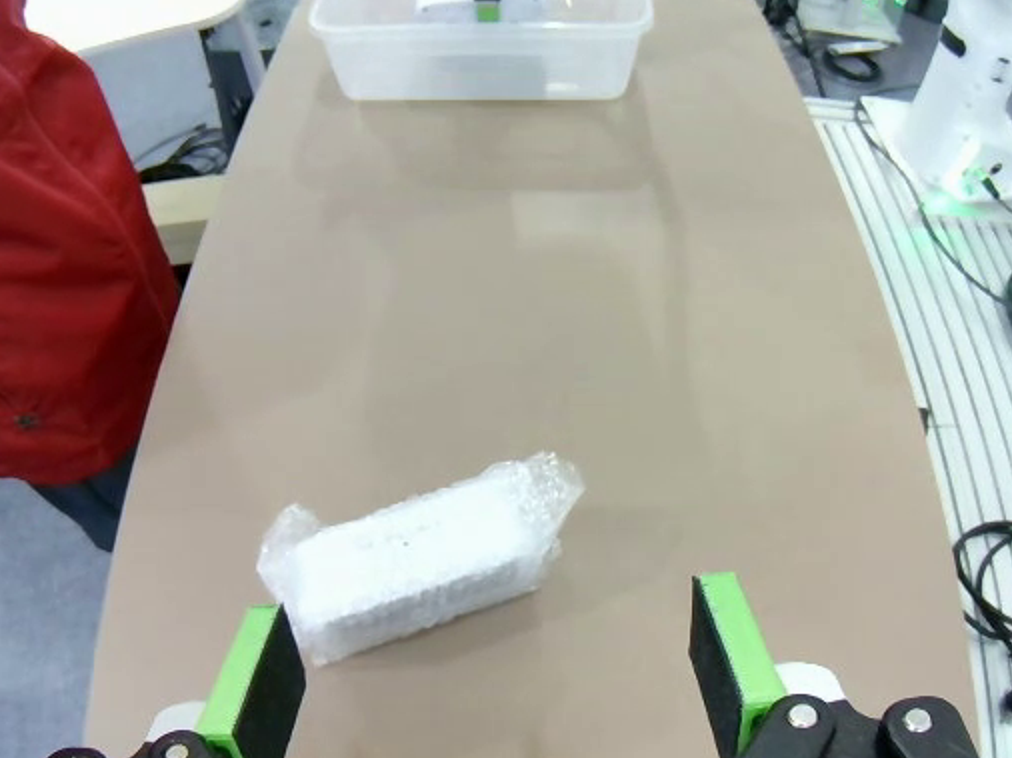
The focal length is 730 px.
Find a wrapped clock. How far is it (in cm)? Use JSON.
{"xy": [421, 557], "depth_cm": 38.0}
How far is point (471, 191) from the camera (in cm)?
62.9
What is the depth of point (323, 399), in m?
0.526
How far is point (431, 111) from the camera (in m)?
0.690
